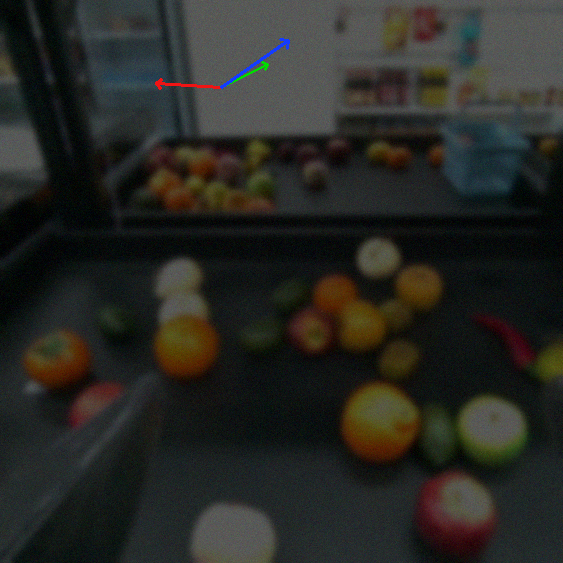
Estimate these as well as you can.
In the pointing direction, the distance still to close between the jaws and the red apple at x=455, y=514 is 214 millimeters.
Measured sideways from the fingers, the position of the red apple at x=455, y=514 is 136 millimeters to the right.
